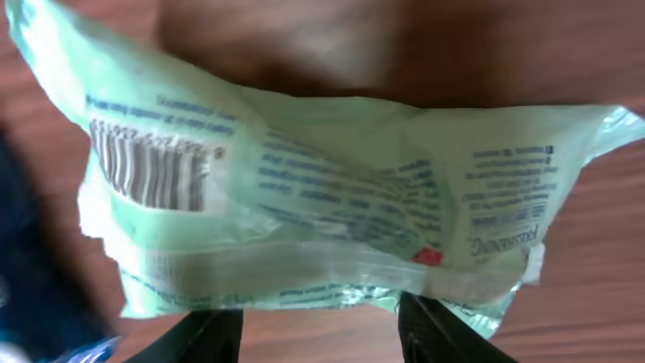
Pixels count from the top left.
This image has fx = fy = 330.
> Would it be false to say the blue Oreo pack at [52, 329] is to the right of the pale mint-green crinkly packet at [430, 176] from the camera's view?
yes
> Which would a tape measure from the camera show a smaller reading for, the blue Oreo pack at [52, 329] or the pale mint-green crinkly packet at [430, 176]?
the pale mint-green crinkly packet
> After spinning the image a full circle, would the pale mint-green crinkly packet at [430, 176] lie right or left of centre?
right
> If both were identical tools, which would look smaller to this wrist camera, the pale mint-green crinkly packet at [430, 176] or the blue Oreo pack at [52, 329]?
the blue Oreo pack
